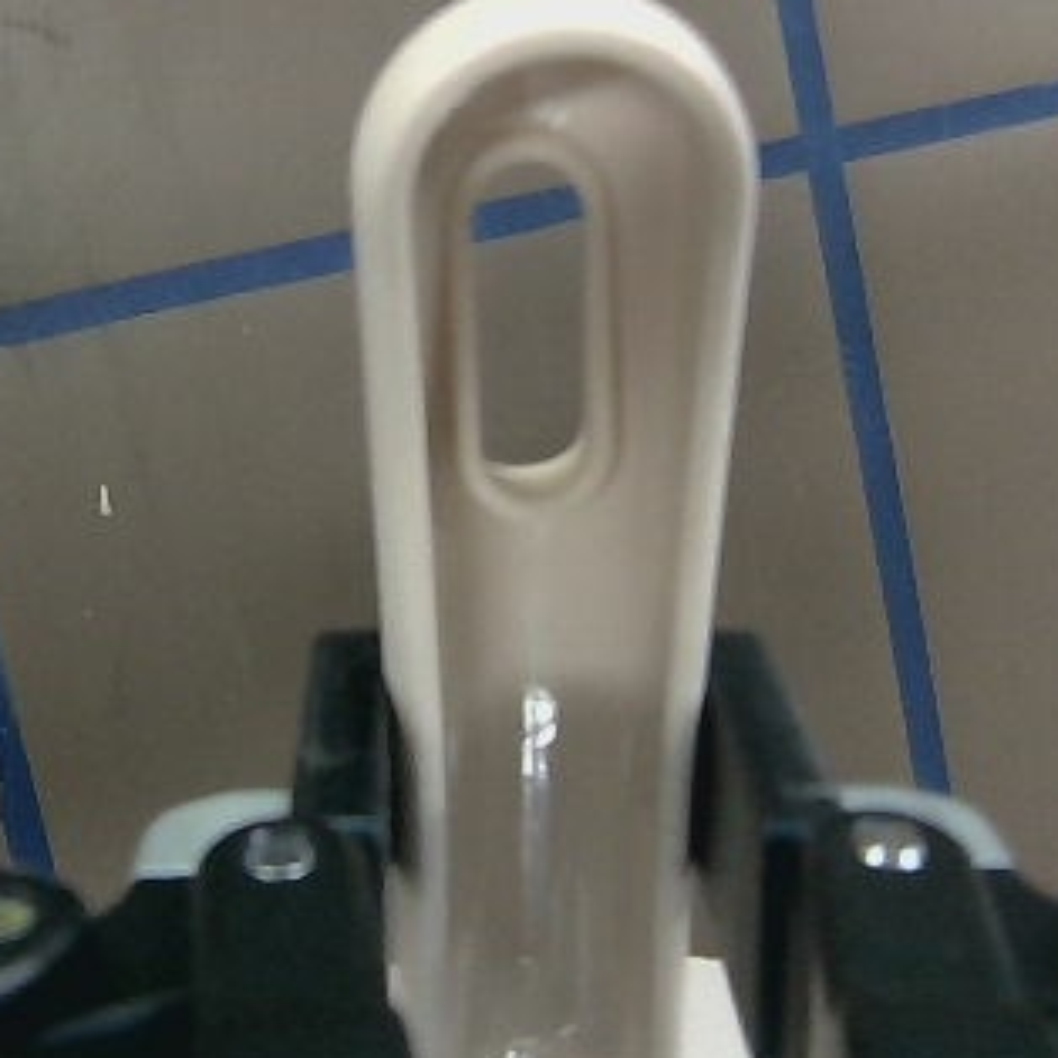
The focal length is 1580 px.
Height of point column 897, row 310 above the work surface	0.0 cm
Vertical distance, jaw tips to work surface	24.4 cm
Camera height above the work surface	39.5 cm
